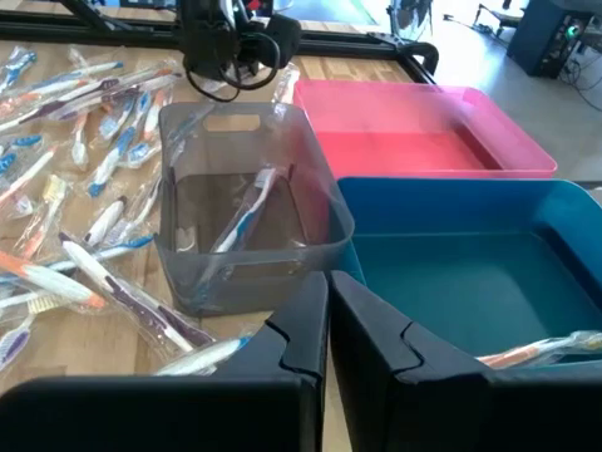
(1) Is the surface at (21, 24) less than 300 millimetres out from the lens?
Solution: No.
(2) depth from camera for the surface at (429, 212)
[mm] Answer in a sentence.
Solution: It's 399 millimetres away.
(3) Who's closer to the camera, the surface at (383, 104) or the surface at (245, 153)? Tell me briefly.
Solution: the surface at (245, 153)
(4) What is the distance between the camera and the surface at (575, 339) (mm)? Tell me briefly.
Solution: Close to 326 millimetres.
